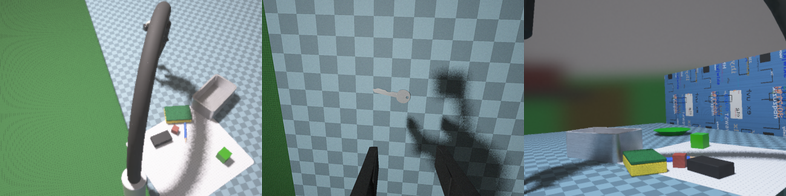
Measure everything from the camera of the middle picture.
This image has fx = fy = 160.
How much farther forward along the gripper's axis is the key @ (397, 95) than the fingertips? About 115 mm
